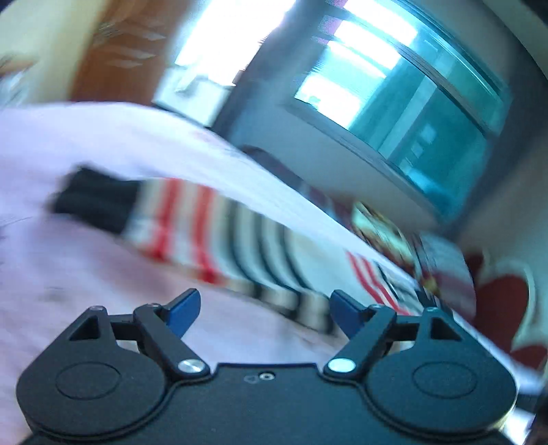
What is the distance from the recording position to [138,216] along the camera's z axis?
0.606 feet

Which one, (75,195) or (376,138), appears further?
(376,138)

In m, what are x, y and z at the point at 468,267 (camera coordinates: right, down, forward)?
(1.666, 0.279, 1.607)

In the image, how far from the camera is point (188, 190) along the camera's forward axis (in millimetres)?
231

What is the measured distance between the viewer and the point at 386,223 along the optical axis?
151.2 cm

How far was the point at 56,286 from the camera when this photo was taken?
0.338 ft

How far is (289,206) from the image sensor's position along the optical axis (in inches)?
16.05

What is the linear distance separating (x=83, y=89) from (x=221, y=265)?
1863 mm

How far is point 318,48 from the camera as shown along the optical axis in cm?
144.0

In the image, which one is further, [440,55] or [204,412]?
[440,55]

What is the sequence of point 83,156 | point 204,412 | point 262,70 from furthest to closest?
point 262,70, point 83,156, point 204,412

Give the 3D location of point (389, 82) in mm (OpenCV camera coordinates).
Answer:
(920, -1138, 1505)

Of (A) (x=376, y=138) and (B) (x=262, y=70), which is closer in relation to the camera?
(B) (x=262, y=70)

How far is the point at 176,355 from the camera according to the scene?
64 mm

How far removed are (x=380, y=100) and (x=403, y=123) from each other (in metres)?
0.258

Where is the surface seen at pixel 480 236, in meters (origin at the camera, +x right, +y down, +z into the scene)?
(1.844, 0.021, 1.631)

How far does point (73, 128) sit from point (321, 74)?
184.9 centimetres

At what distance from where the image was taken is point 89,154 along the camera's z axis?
0.200 meters

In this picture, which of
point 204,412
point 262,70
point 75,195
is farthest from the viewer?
point 262,70

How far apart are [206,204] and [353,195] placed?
5.660 feet

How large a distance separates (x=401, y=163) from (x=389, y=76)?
69.6 centimetres

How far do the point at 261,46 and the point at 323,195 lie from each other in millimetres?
1132

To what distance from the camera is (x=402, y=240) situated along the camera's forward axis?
54.98 inches
